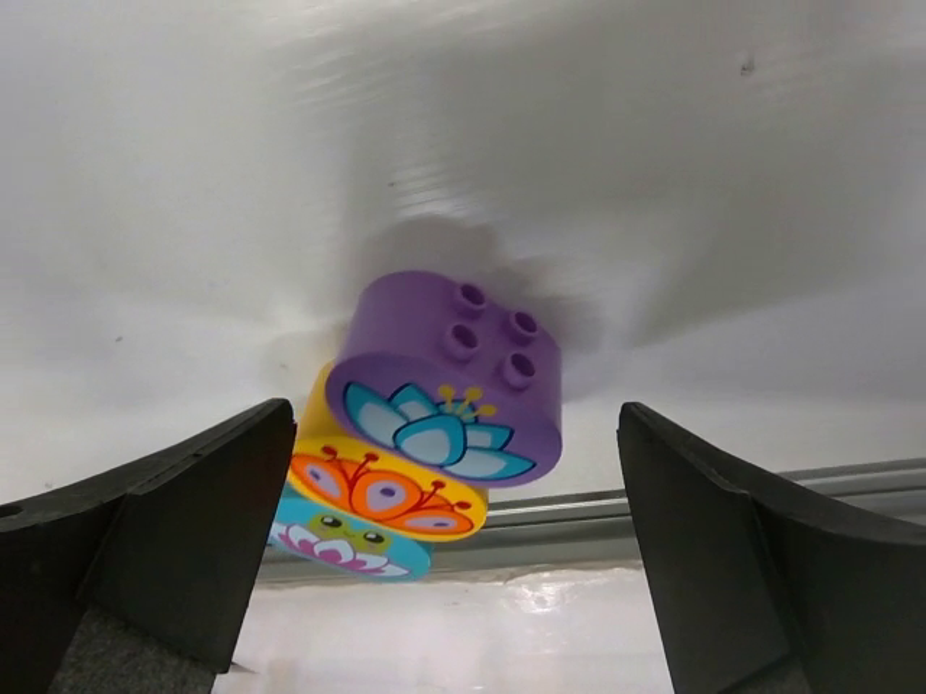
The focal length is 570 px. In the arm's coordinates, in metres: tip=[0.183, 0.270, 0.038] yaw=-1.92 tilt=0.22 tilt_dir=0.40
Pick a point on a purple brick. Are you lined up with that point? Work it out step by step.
Purple brick: pixel (444, 376)
Where the gripper would land: (453, 415)
Gap right in the picture ≈ 0.000 m
Gap up in the picture ≈ 0.022 m
Picture right, in the arm's axes = (cos(yaw), sin(yaw)) = (cos(-1.92), sin(-1.92)) = (-0.342, -0.940)
Picture up, in the arm's axes = (-sin(yaw), cos(yaw)) = (0.940, -0.342)
Move = gap right * picture right + gap up * picture up = 0.000 * (-0.342, -0.940) + 0.022 * (0.940, -0.342) = (0.021, -0.008) m
Goal = tip + move = (0.183, 0.270) + (0.021, -0.008) = (0.204, 0.262) m
Distance to move = sqrt(0.021^2 + (-0.008)^2) = 0.022 m
Lined up (within 0.02 m)? 0.022 >= 0.02, so no
